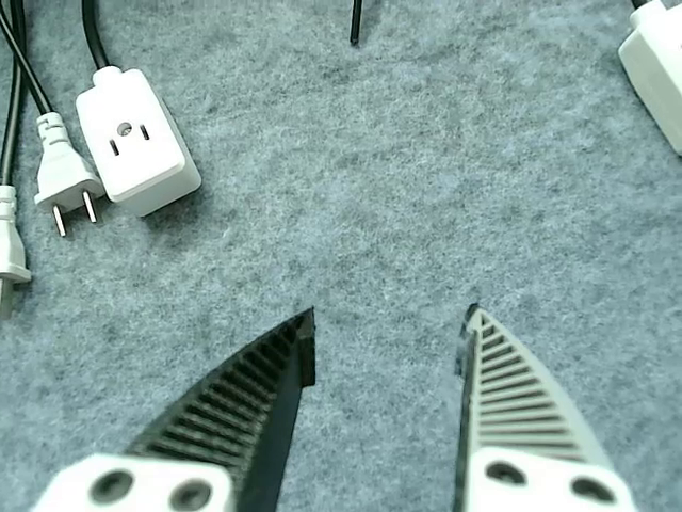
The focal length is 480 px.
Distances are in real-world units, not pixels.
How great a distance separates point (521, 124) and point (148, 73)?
0.151 meters

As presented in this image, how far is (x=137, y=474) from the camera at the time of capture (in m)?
0.074

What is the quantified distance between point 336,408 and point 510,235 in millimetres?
88

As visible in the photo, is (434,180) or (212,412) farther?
(434,180)

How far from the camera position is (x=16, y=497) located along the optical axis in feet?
0.541

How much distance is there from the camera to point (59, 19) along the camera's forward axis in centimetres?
20.9

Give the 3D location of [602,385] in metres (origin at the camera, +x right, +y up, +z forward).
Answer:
(0.088, -0.044, 0.163)

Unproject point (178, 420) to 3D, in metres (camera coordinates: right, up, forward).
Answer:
(-0.030, -0.030, 0.089)

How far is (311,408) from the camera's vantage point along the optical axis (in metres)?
0.167

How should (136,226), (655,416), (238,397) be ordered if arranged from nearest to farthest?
(238,397), (655,416), (136,226)

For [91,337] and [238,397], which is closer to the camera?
[238,397]

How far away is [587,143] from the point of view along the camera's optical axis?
0.180 m

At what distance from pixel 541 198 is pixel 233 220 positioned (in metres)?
0.115

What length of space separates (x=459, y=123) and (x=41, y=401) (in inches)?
7.26

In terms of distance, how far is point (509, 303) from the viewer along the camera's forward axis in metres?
0.170

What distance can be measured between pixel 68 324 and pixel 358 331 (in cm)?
10.7

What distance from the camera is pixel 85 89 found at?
0.658 ft

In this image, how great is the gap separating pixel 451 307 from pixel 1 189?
0.177 metres

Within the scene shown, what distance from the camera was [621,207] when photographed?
0.572 ft

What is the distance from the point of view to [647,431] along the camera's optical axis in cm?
15.9

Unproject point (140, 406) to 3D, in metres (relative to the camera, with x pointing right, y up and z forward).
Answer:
(-0.071, -0.053, 0.170)

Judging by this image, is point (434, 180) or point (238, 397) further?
point (434, 180)

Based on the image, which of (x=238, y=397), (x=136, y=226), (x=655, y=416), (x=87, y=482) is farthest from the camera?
(x=136, y=226)
